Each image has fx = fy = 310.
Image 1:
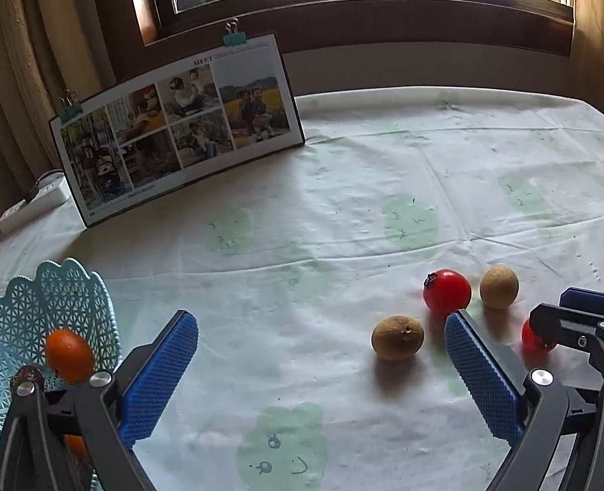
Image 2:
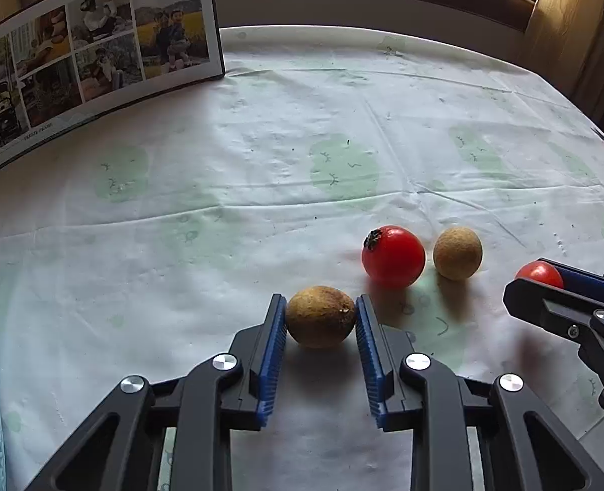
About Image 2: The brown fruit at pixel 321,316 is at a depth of 11 centimetres.
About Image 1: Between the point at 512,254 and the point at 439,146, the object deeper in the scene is the point at 439,146.
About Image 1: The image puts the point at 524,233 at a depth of 20 centimetres.
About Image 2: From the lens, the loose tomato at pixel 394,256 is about 13 centimetres away.
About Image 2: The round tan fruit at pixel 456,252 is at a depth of 13 centimetres.
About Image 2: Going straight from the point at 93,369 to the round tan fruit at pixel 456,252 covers 18 centimetres.
